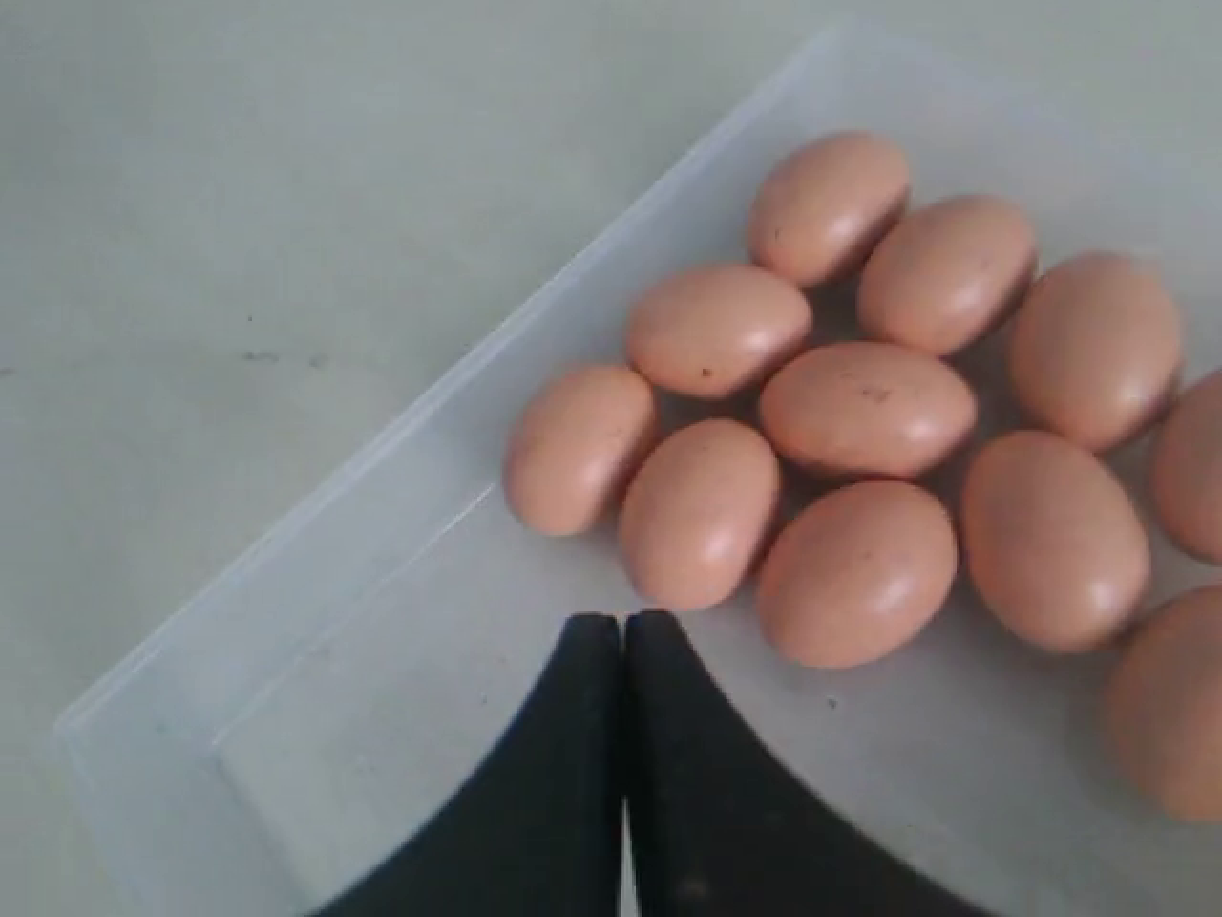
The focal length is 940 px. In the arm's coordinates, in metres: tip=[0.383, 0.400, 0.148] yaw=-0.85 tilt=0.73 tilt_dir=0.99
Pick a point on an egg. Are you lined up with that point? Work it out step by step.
Egg: pixel (1054, 535)
Where the gripper would land, going straight down: (732, 729)
Gap right in the image: about 0.081 m
Gap up in the image: about 0.044 m
Image right, in the arm's axes = (cos(yaw), sin(yaw)) = (cos(-0.85), sin(-0.85)) = (0.660, -0.751)
Image up, in the arm's axes = (-sin(yaw), cos(yaw)) = (0.751, 0.660)
Move = gap right * image right + gap up * image up = 0.081 * (0.660, -0.751) + 0.044 * (0.751, 0.660) = (0.087, -0.032) m
New position = tip + move = (0.383, 0.400) + (0.087, -0.032) = (0.470, 0.368) m
Distance to move = sqrt(0.087^2 + (-0.032)^2) = 0.093 m
Lined up (within 0.02 m)? 0.093 >= 0.02, so no
